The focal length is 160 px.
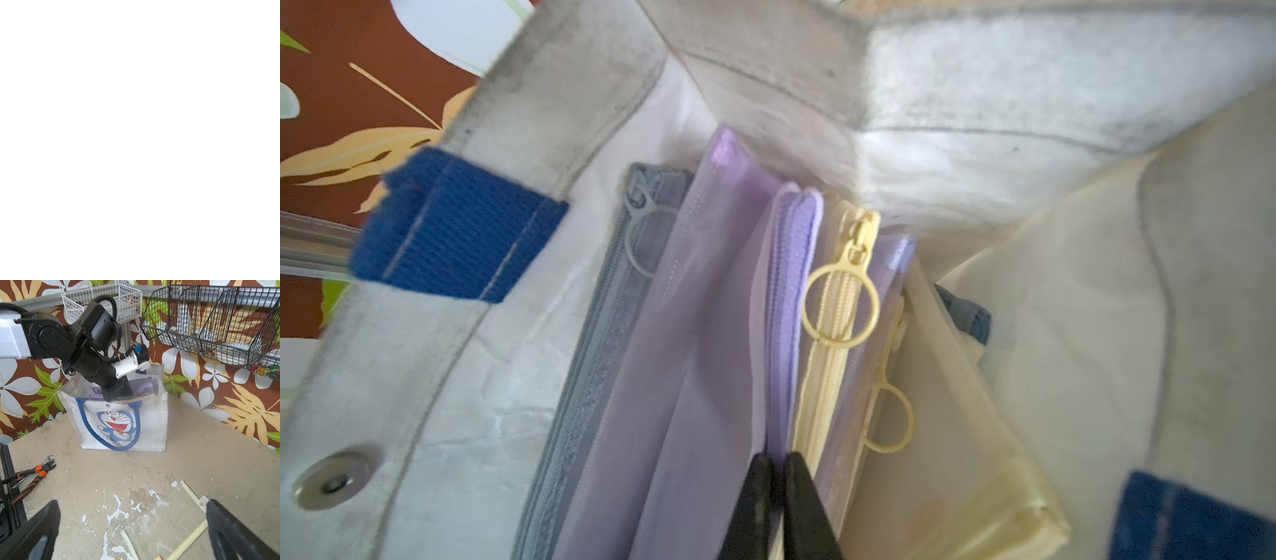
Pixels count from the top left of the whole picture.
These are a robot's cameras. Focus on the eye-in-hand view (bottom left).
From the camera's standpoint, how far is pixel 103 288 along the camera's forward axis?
633mm

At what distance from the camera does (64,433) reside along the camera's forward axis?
64.7cm

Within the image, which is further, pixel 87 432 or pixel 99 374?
pixel 87 432

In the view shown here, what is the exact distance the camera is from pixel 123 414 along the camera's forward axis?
0.459 metres

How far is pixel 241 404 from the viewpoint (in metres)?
0.575

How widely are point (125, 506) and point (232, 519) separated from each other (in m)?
0.418

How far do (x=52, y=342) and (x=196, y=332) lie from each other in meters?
0.489

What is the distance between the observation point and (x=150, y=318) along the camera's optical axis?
2.212 ft

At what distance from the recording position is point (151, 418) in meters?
0.464

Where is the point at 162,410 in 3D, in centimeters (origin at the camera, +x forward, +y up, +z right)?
(44.4, 2.5, 6.1)

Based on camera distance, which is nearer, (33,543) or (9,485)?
(33,543)

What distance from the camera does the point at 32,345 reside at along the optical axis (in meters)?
0.248

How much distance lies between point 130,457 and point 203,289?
20.70 inches

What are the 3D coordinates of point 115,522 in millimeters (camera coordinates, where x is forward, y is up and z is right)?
(417, -255, -65)

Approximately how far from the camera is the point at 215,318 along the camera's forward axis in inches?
19.67

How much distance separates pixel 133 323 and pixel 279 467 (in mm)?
786

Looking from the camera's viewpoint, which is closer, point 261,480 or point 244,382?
point 261,480
